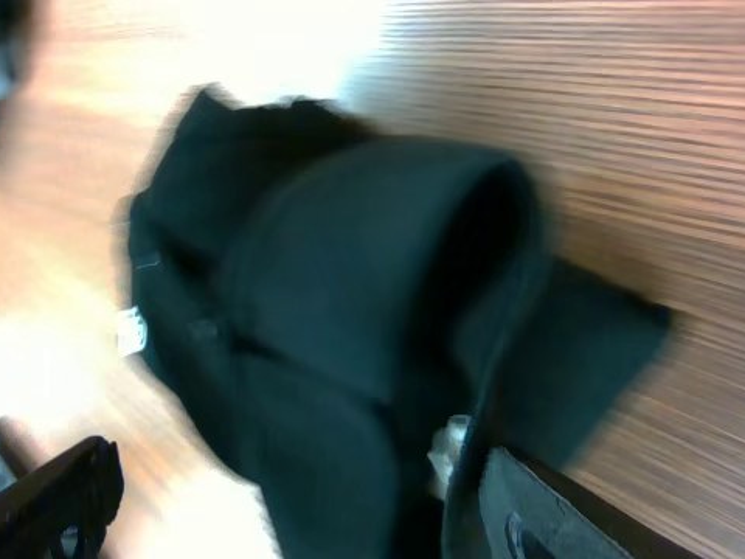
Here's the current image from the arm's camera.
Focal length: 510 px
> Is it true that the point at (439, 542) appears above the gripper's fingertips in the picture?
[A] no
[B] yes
[A] no
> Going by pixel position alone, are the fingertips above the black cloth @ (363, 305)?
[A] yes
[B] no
[B] no
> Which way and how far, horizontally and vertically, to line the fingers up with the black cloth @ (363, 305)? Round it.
Right: 2 cm, up: 1 cm
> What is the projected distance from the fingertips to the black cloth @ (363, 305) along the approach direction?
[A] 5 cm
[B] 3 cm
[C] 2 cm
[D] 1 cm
[A] 5 cm
